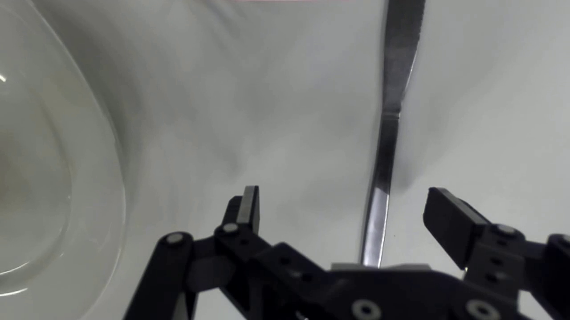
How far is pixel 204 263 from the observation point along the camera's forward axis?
0.348 feet

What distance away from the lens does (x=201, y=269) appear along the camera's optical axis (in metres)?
0.106

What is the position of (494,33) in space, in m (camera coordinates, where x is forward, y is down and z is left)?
(0.156, -0.065, -0.110)

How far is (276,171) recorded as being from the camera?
0.183m

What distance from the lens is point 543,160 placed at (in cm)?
17.2

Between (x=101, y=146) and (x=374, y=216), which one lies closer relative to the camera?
(x=101, y=146)

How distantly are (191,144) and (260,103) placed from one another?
48mm

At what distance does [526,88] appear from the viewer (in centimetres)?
16.2

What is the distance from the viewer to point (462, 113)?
0.168 m

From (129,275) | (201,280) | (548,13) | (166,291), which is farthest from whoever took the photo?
(129,275)

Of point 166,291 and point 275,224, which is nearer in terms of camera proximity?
point 166,291

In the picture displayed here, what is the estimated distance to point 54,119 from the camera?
166 millimetres

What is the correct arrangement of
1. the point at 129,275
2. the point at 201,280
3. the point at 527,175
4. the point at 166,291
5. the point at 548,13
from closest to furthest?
the point at 166,291 < the point at 201,280 < the point at 548,13 < the point at 527,175 < the point at 129,275

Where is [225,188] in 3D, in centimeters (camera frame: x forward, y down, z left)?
(18.7, 1.8, 3.4)

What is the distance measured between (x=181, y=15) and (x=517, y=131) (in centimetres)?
19.3

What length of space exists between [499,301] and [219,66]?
154 mm

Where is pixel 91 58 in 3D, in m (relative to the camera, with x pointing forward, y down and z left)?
(0.172, -0.057, 0.106)

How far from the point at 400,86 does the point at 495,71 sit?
0.049 meters

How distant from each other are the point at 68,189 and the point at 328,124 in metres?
0.157

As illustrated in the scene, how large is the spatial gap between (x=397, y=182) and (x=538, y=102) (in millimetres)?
84

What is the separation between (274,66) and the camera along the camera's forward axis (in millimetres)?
167

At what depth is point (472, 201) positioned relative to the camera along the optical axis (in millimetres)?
180

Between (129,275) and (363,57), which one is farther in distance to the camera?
(129,275)
